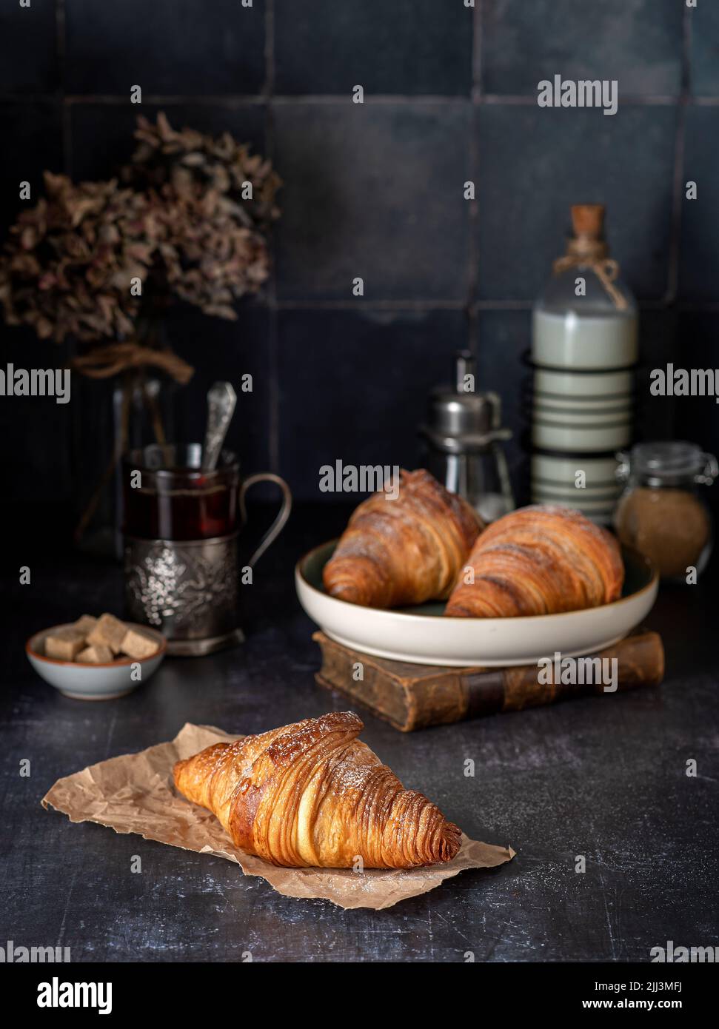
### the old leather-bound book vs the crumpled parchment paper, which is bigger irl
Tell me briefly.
The crumpled parchment paper, by longest dimension.

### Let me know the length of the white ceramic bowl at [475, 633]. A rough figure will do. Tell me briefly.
Looks like 0.2 meters.

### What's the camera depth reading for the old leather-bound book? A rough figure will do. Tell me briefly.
1.3 meters, roughly.

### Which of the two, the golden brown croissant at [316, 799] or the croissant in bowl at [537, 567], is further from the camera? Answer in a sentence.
The croissant in bowl is the more distant one.

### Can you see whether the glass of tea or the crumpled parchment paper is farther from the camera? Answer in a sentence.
The glass of tea is the farther one.

